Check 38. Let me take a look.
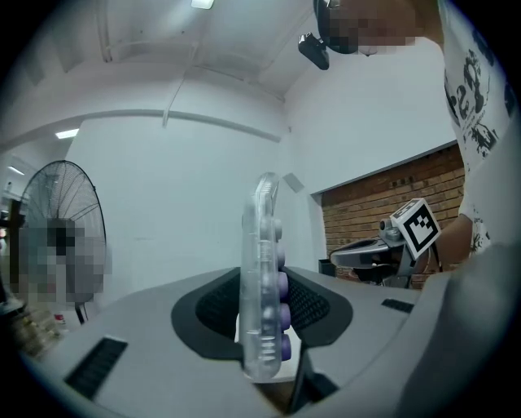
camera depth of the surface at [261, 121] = 1.4 m
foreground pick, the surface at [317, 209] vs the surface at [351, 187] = the surface at [351, 187]
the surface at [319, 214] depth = 1.4 m
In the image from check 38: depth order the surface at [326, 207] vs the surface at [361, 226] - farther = the surface at [326, 207]
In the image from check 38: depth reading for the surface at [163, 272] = 0.7 m
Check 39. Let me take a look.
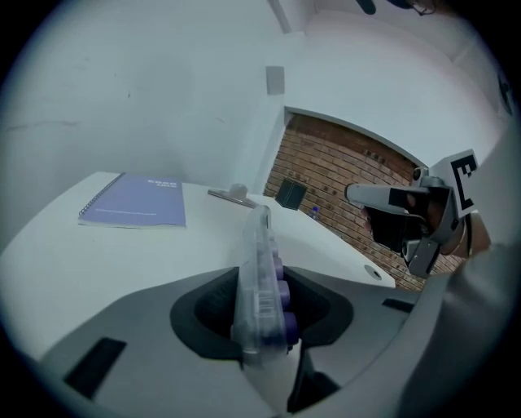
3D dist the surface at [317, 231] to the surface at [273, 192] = 0.8 m
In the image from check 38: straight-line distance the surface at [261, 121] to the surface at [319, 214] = 1.4 m
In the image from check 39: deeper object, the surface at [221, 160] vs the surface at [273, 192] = the surface at [273, 192]
